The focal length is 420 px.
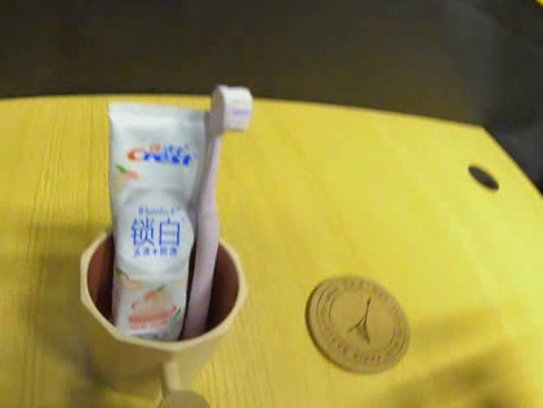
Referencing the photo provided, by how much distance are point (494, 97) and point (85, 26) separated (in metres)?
0.568

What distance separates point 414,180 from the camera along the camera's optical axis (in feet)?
1.504

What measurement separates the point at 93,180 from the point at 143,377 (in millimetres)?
215

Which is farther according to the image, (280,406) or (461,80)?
(461,80)

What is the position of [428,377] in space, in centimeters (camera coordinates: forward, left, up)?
(28.0, -13.1, -14.3)

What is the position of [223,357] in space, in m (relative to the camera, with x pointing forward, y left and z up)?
(0.247, 0.027, -0.110)

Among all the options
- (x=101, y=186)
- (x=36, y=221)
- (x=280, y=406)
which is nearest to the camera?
(x=280, y=406)

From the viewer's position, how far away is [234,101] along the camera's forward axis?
0.154m

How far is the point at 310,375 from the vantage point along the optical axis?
25.5 centimetres

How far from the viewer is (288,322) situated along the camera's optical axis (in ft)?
0.923

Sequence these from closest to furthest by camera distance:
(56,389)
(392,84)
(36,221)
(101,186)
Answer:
(56,389) < (36,221) < (101,186) < (392,84)

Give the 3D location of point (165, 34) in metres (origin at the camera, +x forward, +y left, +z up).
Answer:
(0.339, 0.085, 0.177)

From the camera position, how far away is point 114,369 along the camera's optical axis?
0.588 ft

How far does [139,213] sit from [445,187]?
403 mm

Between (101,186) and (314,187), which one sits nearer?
(101,186)

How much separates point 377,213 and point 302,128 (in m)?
0.149

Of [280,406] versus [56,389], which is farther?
[280,406]

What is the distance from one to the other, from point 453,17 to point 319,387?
1.471 feet

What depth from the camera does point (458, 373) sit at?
29.1 centimetres

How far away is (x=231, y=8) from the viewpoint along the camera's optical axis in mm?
336

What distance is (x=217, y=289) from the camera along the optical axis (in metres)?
0.202

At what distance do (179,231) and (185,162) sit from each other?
0.036 meters

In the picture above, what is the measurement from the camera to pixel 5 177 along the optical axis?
0.299 m
